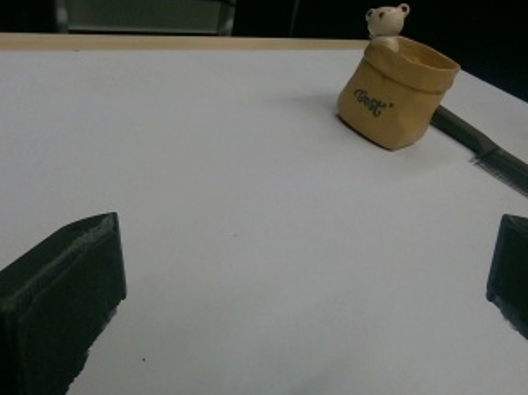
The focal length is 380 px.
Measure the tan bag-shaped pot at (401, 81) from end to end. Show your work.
Actual size ≈ 10.2 cm
Edges: (368, 139), (421, 44)
Apparent size = √((421 − 368)² + (139 − 44)²) = 109 px
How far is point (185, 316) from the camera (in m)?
0.163
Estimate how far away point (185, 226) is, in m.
0.203
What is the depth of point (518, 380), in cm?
18.1
